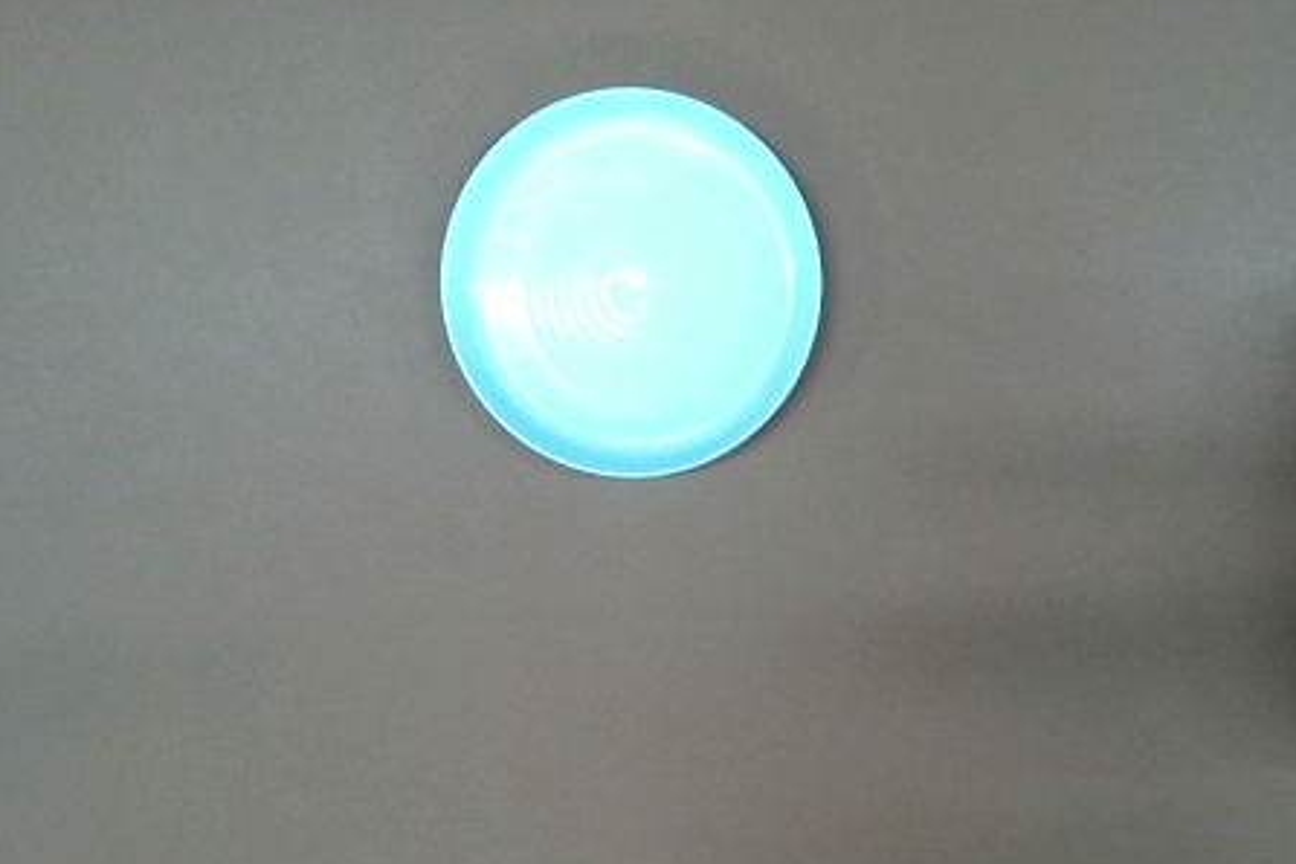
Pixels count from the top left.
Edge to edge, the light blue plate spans 18.5 cm.
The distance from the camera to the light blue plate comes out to 55.7 cm.
